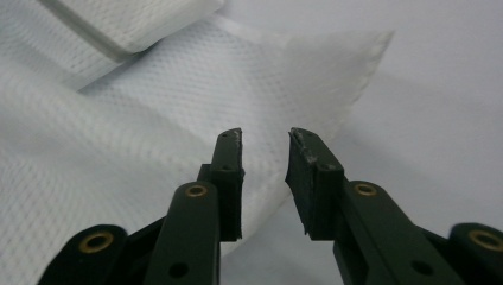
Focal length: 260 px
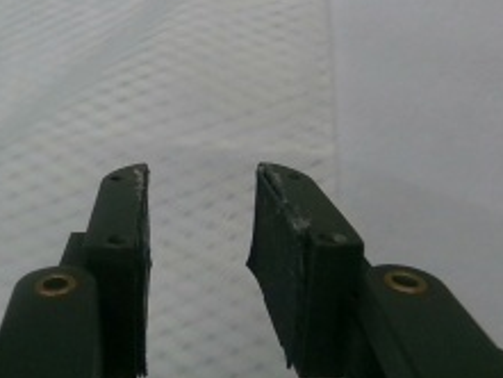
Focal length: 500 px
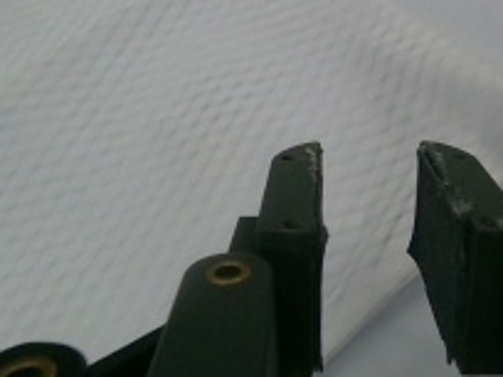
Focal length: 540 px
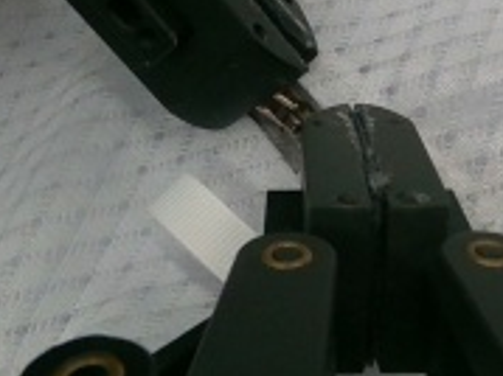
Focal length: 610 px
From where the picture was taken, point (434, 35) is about twelve centimetres away.
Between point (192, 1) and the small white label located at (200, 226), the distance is four centimetres.
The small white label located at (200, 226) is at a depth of twelve centimetres.
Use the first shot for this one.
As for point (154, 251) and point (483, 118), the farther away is point (483, 118).
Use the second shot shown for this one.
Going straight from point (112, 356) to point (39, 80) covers fifteen centimetres.
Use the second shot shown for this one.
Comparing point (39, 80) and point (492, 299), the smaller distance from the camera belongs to point (492, 299).
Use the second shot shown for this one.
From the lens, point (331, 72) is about eighteen centimetres away.
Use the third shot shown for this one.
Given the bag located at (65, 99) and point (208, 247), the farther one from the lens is the bag located at (65, 99).
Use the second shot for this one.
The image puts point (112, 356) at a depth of seven centimetres.
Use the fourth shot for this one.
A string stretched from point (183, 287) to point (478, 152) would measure six centimetres.
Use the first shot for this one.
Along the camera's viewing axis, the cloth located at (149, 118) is nineteen centimetres out.
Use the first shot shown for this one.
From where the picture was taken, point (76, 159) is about eighteen centimetres away.
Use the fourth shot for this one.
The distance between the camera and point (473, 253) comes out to seven centimetres.
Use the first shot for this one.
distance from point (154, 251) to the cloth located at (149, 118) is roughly sixteen centimetres
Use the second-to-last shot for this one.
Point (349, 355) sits fourteen centimetres from the camera.
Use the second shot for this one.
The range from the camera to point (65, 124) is eighteen centimetres.
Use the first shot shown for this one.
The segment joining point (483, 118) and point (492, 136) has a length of one centimetre.
